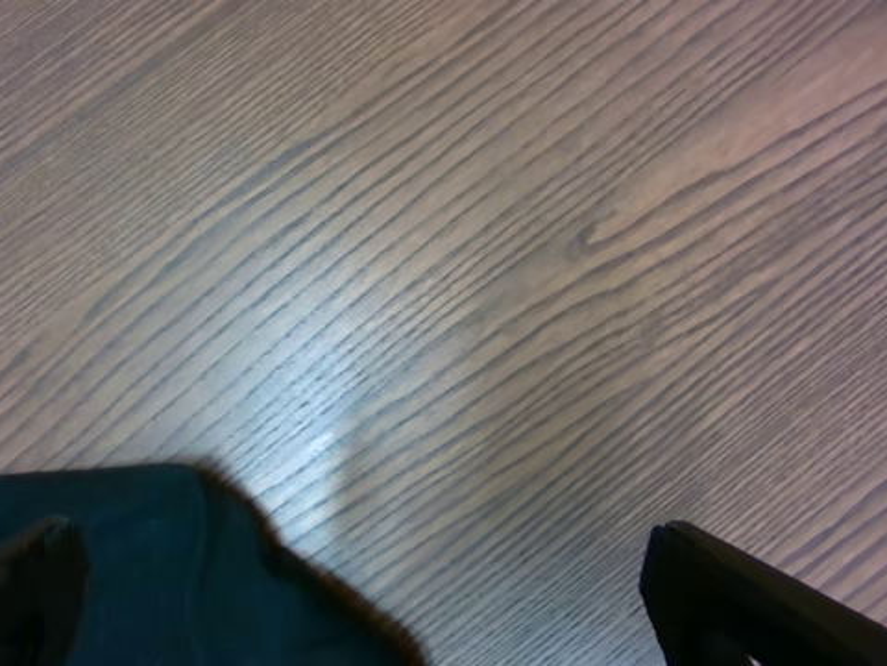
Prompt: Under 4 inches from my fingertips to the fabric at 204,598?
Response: no

